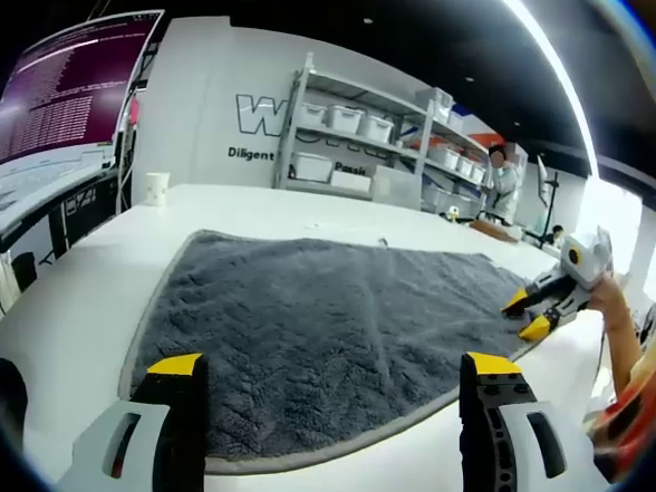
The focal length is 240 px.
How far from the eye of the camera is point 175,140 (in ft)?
6.59

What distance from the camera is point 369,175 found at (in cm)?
297.6

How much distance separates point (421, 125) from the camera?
285.9 centimetres

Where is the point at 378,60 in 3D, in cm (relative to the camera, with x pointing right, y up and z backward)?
(67.4, 254.5, -244.9)

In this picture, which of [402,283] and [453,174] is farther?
[453,174]

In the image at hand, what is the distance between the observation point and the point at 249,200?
2.368 feet

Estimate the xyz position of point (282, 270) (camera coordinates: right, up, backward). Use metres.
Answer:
(-0.056, -0.030, -0.290)

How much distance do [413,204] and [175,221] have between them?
2050 millimetres

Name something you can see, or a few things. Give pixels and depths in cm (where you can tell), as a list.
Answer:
- white table (71,310)
- grey towel (328,327): 20.3 cm

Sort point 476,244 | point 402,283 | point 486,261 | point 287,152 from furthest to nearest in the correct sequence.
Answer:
1. point 287,152
2. point 476,244
3. point 486,261
4. point 402,283

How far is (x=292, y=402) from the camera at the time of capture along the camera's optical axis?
122 mm

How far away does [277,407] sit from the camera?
0.12 m

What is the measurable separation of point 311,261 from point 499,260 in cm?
62.7

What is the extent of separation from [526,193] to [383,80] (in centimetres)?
430.5

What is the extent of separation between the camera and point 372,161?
9.876 feet

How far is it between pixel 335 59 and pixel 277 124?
1.16m

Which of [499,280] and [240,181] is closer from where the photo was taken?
[499,280]

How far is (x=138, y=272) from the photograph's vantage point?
0.714 ft
